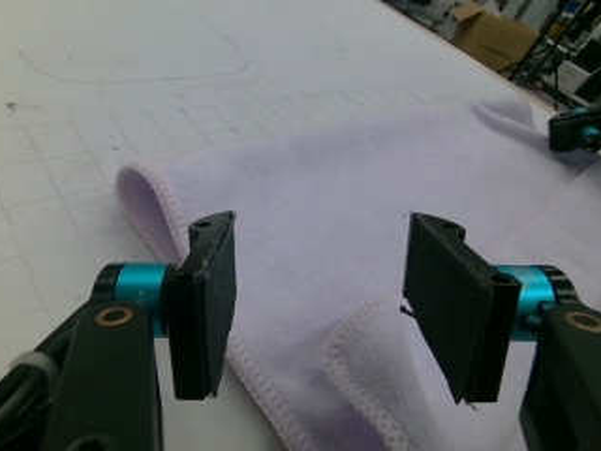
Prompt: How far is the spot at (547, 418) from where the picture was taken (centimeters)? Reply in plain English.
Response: Along the camera's viewing axis, the spot at (547, 418) is 6.9 centimeters out.

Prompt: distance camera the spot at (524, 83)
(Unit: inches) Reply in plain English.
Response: The spot at (524, 83) is at a depth of 112.3 inches.

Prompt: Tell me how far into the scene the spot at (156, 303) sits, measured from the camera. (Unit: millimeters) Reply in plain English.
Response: The estimated depth of the spot at (156, 303) from the camera is 74 millimeters.

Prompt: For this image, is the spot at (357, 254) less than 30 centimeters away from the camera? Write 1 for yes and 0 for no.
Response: 1

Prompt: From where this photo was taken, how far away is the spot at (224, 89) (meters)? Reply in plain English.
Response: In this image, the depth of the spot at (224, 89) is roughly 0.260 meters.

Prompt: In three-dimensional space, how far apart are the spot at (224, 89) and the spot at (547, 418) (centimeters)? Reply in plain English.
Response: The spot at (547, 418) lies at a distance from the spot at (224, 89) of about 24.3 centimeters.

